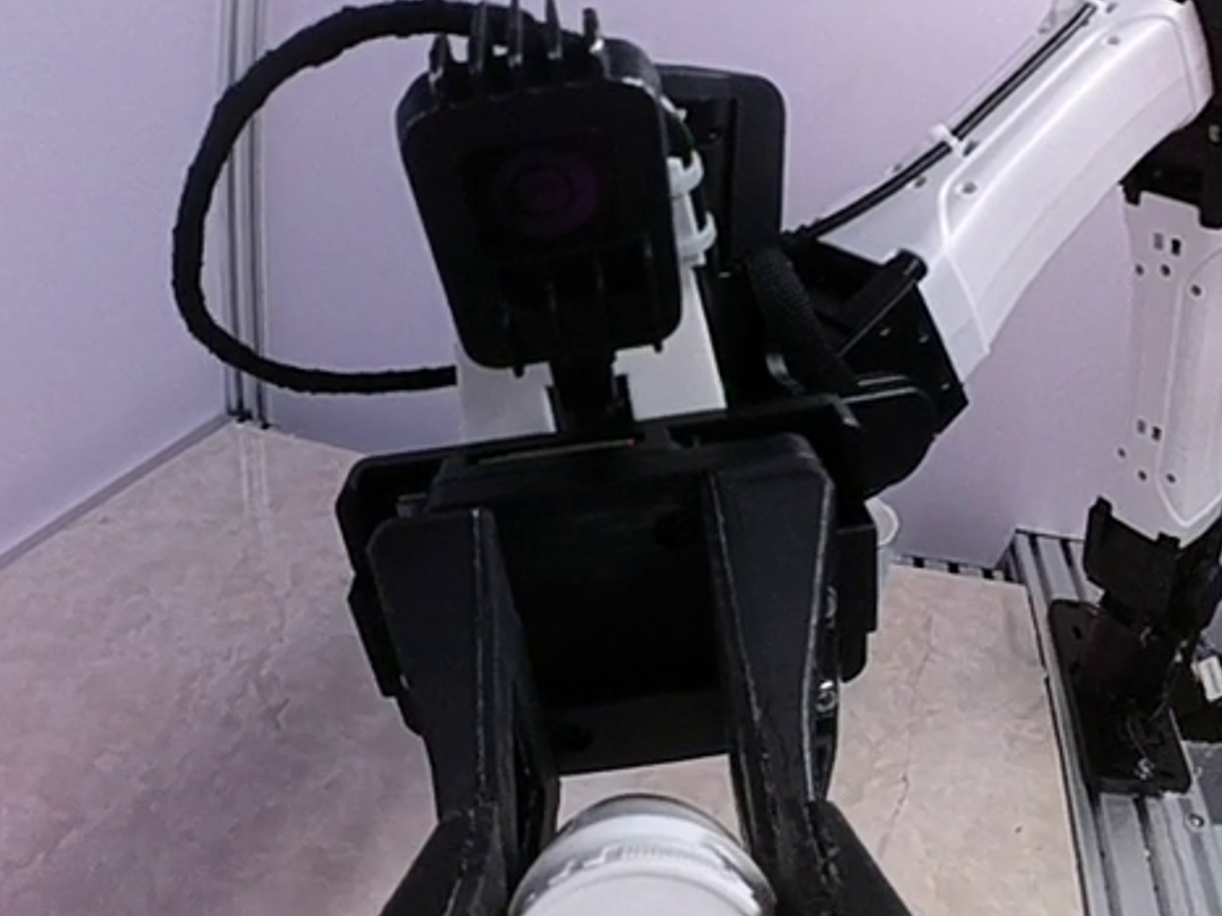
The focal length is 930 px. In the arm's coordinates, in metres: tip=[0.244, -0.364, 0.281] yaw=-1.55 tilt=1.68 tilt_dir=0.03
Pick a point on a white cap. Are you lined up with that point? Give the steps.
White cap: pixel (639, 914)
Spot straight below the gripper: (639, 843)
Offset right in the image ≈ 0.000 m
Offset up in the image ≈ -0.017 m
Image right, in the arm's axes = (cos(yaw), sin(yaw)) = (cos(-1.55), sin(-1.55)) = (0.021, -1.000)
Image up, in the arm's axes = (-sin(yaw), cos(yaw)) = (1.000, 0.021)
Move = offset right · image right + offset up · image up = 0.000 · (0.021, -1.000) + (-0.017) · (1.000, 0.021) = (-0.017, 0.000) m
Goal = tip + move = (0.244, -0.364) + (-0.017, 0.000) = (0.227, -0.364) m
Distance to move = √((-0.017)² + 0.000²) = 0.017 m
Lined up (within 0.02 m)? 0.017 < 0.02, so yes
